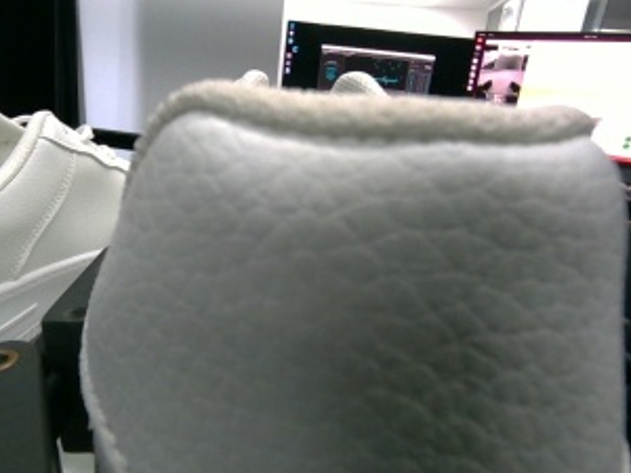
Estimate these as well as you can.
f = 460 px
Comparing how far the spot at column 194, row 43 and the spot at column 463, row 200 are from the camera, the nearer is the spot at column 463, row 200.
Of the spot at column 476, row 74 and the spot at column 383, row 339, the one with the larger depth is the spot at column 476, row 74.
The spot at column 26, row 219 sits 0.18 metres from the camera.
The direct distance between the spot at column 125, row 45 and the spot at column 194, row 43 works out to 0.25 metres.
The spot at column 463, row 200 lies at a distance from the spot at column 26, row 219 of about 0.19 metres.
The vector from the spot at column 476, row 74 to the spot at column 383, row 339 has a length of 1.68 metres.
